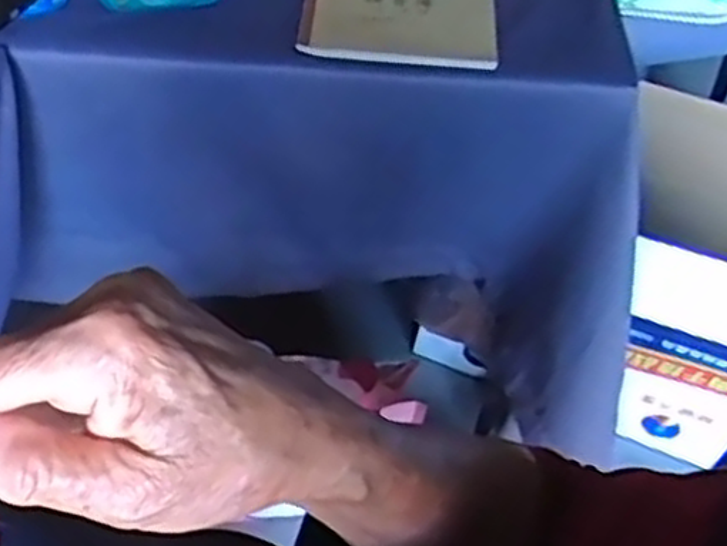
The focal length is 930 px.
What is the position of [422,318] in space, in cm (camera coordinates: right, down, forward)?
(6.0, 5.3, 110.0)

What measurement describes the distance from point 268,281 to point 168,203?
0.143 metres

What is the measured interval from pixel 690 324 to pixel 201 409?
84.8 cm

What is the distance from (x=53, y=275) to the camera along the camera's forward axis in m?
0.848

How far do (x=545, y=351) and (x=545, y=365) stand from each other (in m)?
0.015

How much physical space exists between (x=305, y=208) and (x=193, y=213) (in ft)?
0.332

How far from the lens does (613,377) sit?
0.870 m

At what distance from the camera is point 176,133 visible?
0.751 meters

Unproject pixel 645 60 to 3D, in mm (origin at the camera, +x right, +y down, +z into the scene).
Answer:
(323, -253, 1221)

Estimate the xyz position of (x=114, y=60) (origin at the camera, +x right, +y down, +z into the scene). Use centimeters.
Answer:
(-19.1, -16.3, 68.9)

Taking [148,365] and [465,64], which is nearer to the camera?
[148,365]

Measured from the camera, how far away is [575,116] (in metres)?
0.724

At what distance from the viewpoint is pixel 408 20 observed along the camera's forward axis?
74.1cm

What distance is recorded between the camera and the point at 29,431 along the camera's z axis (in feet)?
0.754

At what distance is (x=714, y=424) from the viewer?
43.22 inches

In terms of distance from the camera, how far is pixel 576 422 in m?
0.906

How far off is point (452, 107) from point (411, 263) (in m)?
0.226

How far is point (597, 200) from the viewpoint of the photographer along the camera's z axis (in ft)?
2.476
